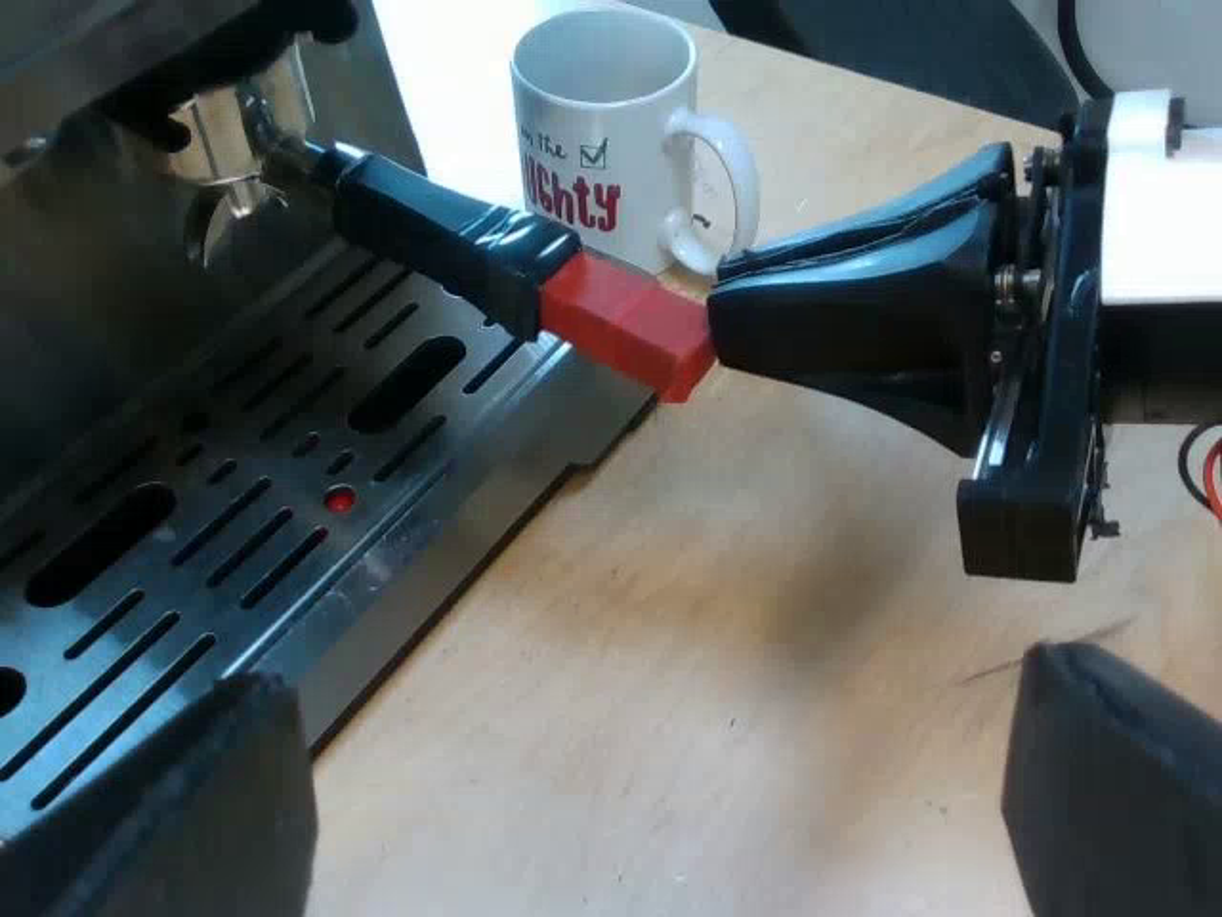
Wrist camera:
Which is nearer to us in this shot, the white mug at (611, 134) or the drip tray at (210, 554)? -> In the depth comparison of the white mug at (611, 134) and the drip tray at (210, 554), the closer one is the drip tray.
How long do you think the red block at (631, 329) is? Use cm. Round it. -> The longest side of the red block at (631, 329) is approximately 5cm.
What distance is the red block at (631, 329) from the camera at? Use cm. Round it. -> The red block at (631, 329) appears at a camera distance of 29cm.
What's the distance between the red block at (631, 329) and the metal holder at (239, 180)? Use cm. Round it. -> Taking depth into account, the red block at (631, 329) and the metal holder at (239, 180) are 13cm apart.
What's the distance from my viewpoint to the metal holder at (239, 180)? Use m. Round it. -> The range from the camera to the metal holder at (239, 180) is 0.34m.
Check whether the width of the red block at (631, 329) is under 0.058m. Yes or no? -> yes
